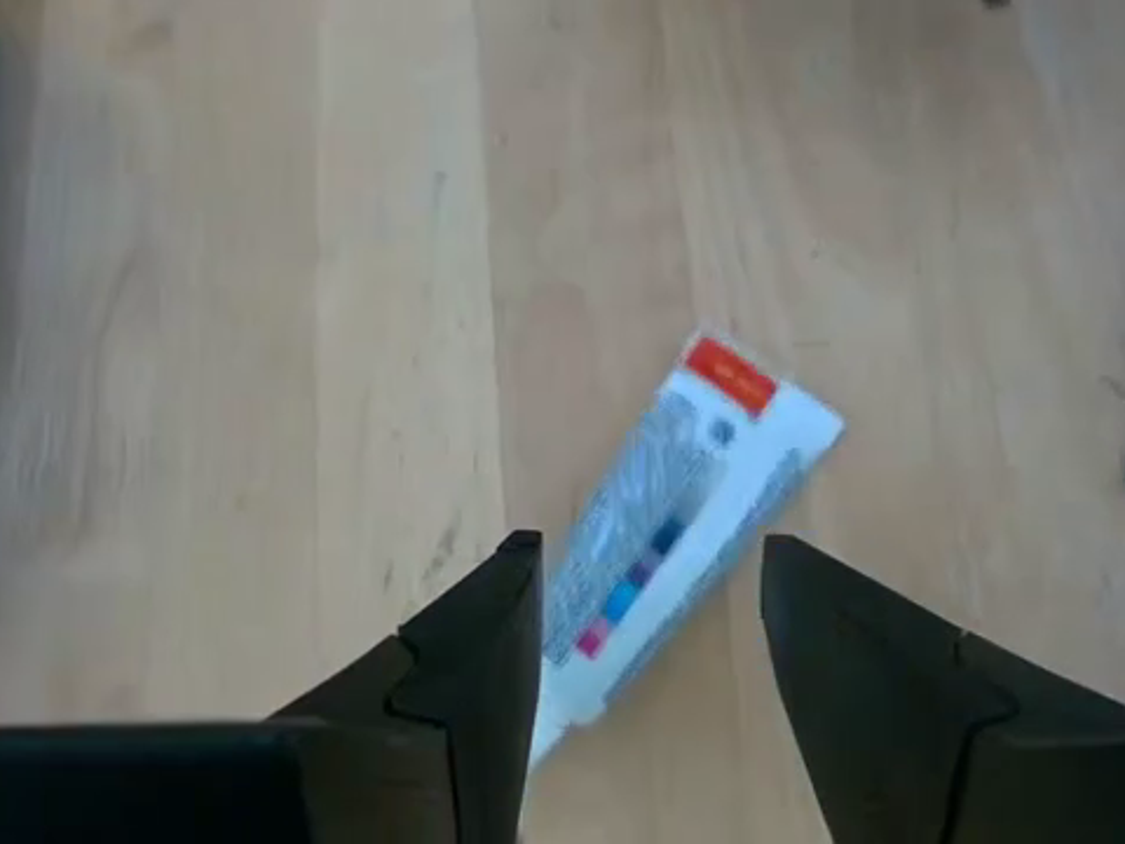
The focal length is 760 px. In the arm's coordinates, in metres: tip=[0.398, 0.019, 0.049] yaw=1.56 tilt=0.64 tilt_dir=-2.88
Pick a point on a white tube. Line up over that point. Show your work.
White tube: at (676, 528)
Going straight down, the gripper lands at: (672, 581)
Error right in the picture ≈ 0.002 m
Error up in the picture ≈ 0.011 m
Picture right, in the arm's axes = (cos(yaw), sin(yaw)) = (cos(1.56), sin(1.56)) = (0.011, 1.000)
Picture up, in the arm's axes = (-sin(yaw), cos(yaw)) = (-1.000, 0.011)
Move = error right × picture right + error up × picture up = 0.002 × (0.011, 1.000) + 0.011 × (-1.000, 0.011) = (-0.011, 0.002) m
Target = tip + move = (0.398, 0.019) + (-0.011, 0.002) = (0.387, 0.021) m
Length of the move = √((-0.011)² + 0.002²) = 0.011 m
Lined up already (within 0.02 m)? 0.011 < 0.02, so yes
